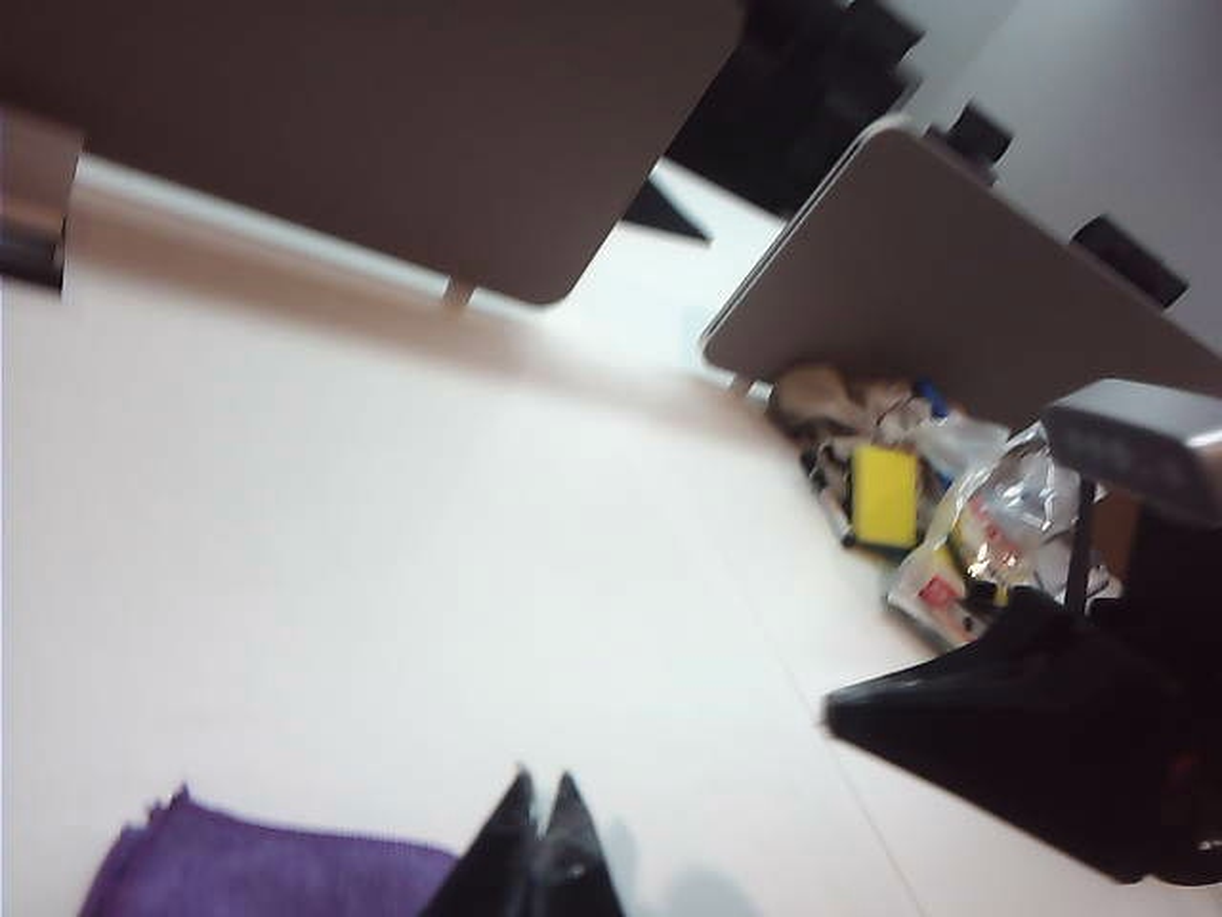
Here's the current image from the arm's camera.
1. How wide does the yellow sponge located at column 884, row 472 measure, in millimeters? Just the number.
74
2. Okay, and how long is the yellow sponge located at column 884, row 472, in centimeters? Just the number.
10.8
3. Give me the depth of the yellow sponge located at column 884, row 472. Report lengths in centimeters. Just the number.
95.5
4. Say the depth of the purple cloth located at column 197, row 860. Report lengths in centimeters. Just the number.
34.8
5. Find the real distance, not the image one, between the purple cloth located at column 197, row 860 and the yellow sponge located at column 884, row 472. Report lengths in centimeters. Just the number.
77.3
